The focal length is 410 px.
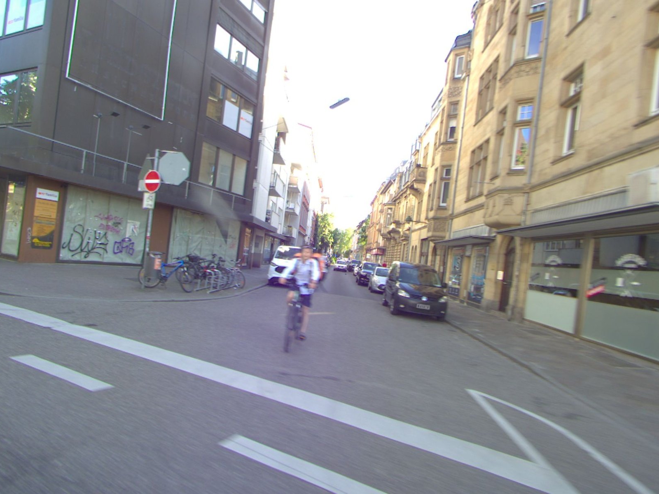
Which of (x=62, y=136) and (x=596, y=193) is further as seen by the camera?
(x=62, y=136)

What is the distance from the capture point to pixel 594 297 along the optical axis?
1089 centimetres

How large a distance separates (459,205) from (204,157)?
14796 millimetres

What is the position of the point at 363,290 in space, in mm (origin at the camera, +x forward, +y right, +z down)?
(25916, 2077, 2657)

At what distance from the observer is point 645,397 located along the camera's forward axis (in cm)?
655

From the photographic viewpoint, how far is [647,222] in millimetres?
8590

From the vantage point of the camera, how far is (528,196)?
14.7 metres

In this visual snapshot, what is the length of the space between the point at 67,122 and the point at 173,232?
6151mm

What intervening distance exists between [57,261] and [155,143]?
5977mm

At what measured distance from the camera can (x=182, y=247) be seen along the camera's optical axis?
18763 millimetres

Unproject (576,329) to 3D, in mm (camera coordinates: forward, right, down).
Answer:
(11013, 6454, 2110)

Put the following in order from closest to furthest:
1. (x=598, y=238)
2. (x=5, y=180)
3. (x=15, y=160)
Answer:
(x=598, y=238), (x=15, y=160), (x=5, y=180)

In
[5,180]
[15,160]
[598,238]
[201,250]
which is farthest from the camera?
[201,250]

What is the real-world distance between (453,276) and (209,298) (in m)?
15.8

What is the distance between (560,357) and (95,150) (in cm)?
1557

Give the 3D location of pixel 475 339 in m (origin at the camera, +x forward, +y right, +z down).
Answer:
(10.87, 3.81, 2.34)

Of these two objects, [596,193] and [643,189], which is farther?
[596,193]

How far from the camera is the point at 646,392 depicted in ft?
22.3

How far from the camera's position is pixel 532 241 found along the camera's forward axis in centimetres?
1415

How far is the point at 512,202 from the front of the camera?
15.1 meters

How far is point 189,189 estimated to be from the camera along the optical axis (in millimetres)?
18684

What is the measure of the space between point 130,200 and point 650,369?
1684 centimetres
